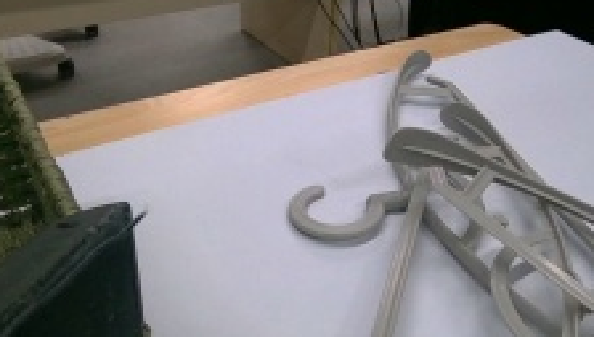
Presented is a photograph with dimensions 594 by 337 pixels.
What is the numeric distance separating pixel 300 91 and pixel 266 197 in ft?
0.629

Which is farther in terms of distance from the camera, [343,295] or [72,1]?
[72,1]

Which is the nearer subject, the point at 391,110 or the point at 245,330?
the point at 245,330

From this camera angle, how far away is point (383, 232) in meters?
0.376

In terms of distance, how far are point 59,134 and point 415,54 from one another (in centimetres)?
32.9

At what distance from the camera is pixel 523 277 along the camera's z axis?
0.343 meters

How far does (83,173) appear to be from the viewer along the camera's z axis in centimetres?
42.2

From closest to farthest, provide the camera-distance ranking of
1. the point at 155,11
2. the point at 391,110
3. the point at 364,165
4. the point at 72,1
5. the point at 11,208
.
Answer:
the point at 11,208
the point at 364,165
the point at 391,110
the point at 72,1
the point at 155,11

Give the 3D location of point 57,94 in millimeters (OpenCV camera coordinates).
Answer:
(-722, -223, 1801)

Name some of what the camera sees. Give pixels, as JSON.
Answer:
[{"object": "hangers", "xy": [489, 234]}]

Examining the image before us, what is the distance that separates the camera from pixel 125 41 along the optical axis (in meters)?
2.147

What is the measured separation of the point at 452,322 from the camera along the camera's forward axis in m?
0.313

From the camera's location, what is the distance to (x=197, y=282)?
0.334 m

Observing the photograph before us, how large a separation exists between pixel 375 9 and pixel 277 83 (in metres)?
1.599

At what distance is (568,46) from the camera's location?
67.1cm

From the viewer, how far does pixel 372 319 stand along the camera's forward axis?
12.40 inches

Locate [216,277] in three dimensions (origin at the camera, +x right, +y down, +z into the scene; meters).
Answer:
(-0.047, 0.064, 0.338)

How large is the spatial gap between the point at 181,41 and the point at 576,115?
6.007 feet
